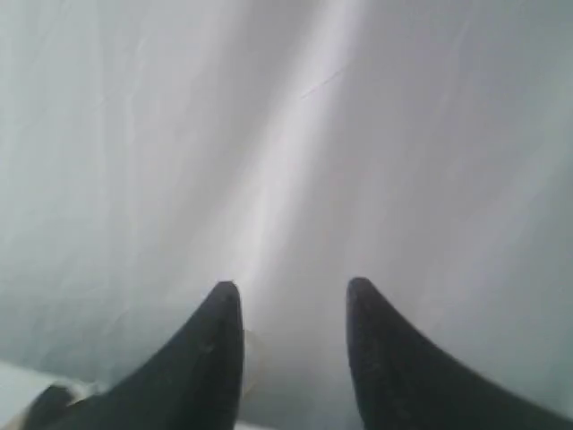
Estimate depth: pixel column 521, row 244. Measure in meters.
Roughly 0.584 meters.
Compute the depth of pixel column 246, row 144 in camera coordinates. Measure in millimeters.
Roughly 625 millimeters.
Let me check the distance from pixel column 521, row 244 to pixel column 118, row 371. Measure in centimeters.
That's roughly 65.7 centimeters.
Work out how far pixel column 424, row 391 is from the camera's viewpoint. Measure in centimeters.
6.7 centimeters from the camera.
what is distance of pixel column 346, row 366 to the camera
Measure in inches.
Roughly 26.6 inches.
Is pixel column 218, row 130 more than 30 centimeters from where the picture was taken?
Yes.
